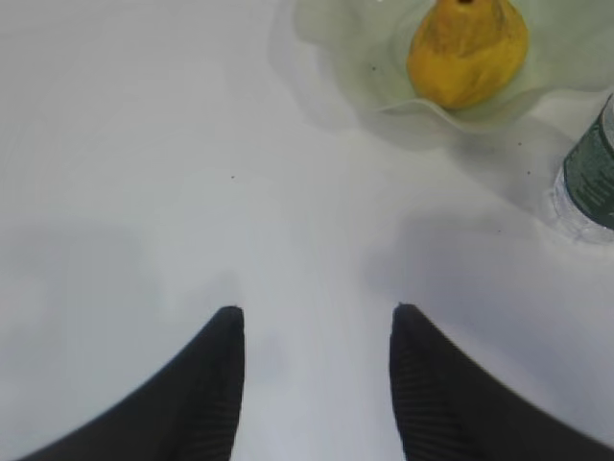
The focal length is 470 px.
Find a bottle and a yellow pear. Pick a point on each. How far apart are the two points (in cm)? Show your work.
Bottle: at (582, 197), depth ≈ 25.3 cm
Yellow pear: at (470, 43), depth ≈ 27.3 cm
Difference in the image plane ≈ 10.3 cm
Depth difference = 27.3 - 25.3 = 2.0 cm
Straight-line distance = √(difference in the image plane² + depth difference²) = √(10.3² + 2.0²) = 10.5 cm
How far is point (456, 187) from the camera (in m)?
0.31
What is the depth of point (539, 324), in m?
0.27
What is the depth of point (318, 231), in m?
0.31
